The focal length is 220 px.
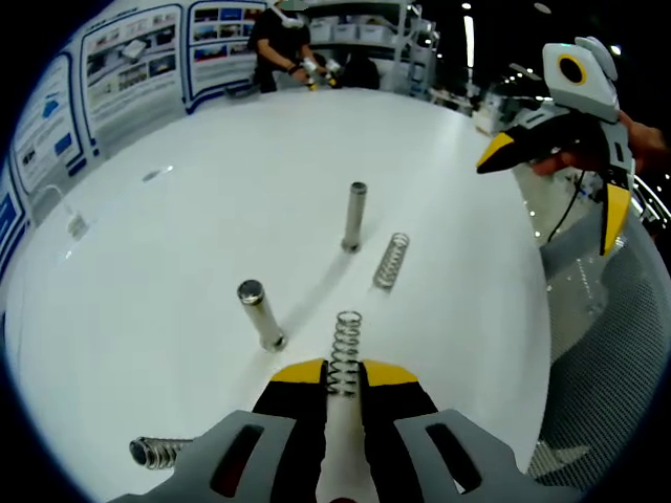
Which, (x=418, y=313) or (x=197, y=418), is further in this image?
(x=418, y=313)

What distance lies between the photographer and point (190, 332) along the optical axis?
0.122 metres

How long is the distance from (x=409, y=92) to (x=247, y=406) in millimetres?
3551

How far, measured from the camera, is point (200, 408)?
90 mm

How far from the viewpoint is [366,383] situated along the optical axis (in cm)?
8.2

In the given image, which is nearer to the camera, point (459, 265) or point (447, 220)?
point (459, 265)

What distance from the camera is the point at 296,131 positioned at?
1.290ft

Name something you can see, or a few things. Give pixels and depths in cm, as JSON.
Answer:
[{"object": "spring", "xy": [344, 342], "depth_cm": 13.1}]

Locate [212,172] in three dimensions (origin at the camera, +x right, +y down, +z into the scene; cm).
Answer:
(-18.3, -12.2, 26.8)

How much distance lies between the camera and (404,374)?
0.279 feet

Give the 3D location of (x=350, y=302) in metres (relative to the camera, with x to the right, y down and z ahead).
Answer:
(0.008, 0.031, 0.151)

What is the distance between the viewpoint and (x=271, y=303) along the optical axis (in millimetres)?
146

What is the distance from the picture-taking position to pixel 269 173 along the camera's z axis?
26.4 cm

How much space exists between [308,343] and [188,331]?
86mm

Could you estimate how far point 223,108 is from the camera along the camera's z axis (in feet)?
2.171

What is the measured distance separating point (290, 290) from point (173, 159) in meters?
0.390

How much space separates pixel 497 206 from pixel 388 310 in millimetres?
258

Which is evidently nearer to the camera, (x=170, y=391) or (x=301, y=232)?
(x=170, y=391)
